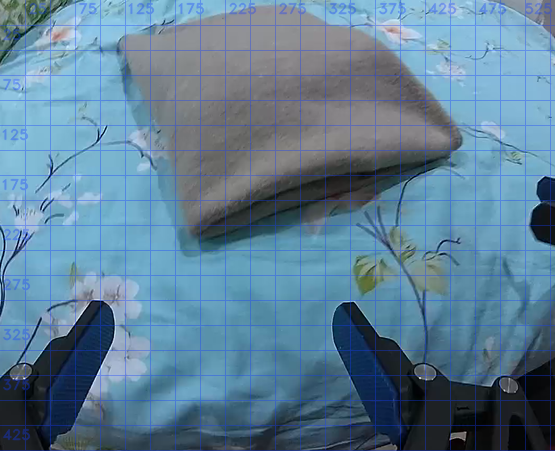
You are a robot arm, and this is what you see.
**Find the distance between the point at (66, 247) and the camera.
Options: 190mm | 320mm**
190mm

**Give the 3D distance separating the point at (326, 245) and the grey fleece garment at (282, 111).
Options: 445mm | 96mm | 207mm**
96mm

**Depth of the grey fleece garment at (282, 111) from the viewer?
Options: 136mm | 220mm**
220mm

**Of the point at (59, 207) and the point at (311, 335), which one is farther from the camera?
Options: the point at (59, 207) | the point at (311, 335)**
the point at (59, 207)

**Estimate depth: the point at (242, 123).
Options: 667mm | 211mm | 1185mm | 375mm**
211mm

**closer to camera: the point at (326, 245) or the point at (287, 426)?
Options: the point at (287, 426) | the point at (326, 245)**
the point at (287, 426)

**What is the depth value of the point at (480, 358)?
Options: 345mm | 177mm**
177mm

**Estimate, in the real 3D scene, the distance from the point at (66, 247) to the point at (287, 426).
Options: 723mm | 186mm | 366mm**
186mm

